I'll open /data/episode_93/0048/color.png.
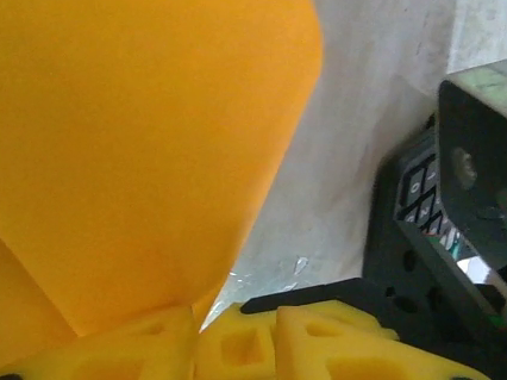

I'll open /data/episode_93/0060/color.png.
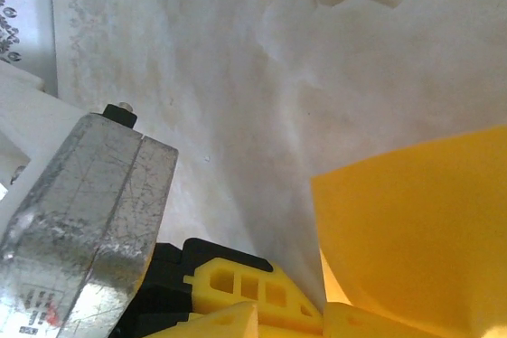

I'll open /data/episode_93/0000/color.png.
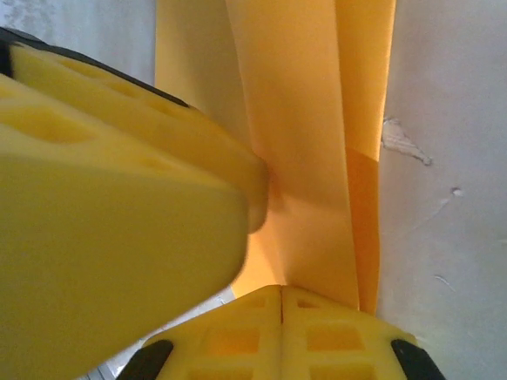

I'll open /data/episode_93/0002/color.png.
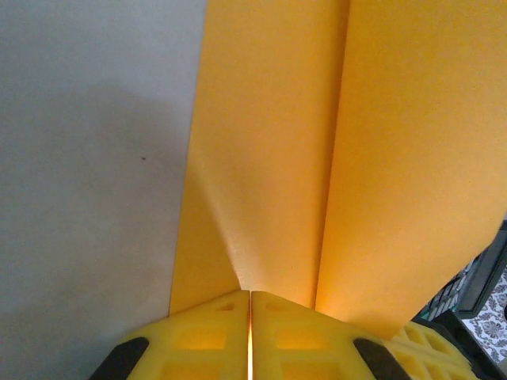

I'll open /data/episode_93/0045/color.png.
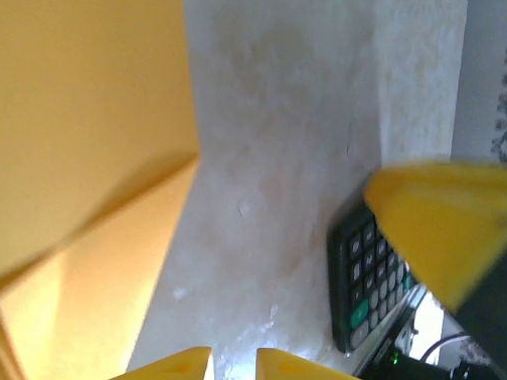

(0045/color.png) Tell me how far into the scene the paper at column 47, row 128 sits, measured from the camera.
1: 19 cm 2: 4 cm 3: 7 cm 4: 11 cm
4: 11 cm
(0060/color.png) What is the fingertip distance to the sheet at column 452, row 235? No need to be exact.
5 cm
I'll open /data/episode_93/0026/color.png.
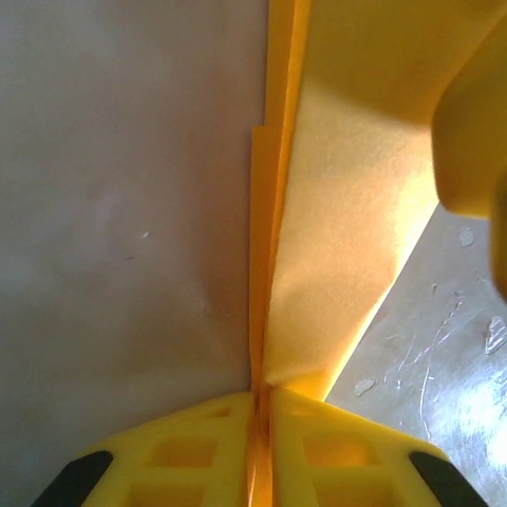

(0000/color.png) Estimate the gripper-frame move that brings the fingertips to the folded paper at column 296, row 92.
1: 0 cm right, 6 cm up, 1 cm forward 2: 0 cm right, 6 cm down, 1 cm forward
1: 0 cm right, 6 cm up, 1 cm forward
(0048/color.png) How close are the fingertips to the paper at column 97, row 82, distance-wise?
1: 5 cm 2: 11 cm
1: 5 cm
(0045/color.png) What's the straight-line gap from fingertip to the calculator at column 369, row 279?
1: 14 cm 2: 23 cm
2: 23 cm
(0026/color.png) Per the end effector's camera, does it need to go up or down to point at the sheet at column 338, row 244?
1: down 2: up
2: up
